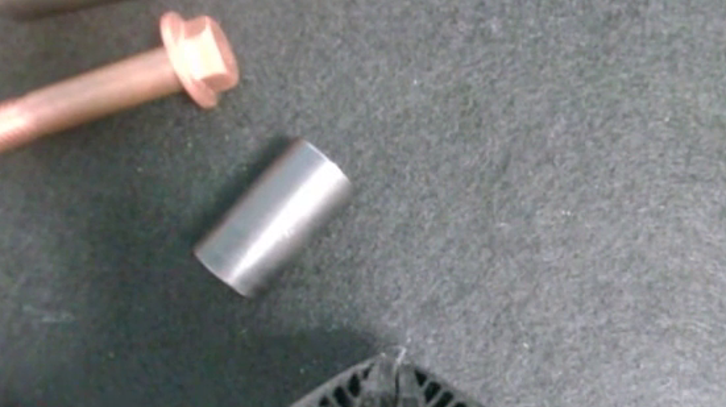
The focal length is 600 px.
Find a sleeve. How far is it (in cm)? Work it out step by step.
Location: (274, 216)
Endpoints: (217, 277), (329, 160)
Apparent size = sqrt((329 - 217)^2 + (277 - 160)^2) = 162 px
Actual size: about 3.4 cm
Distance = focal length * actual size / apparent size = 600 * 3.4 / 162 = 12.6 cm
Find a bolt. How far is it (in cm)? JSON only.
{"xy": [115, 84], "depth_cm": 13.6}
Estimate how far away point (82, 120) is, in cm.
14.0
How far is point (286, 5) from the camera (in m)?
0.151
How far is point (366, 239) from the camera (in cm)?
14.5
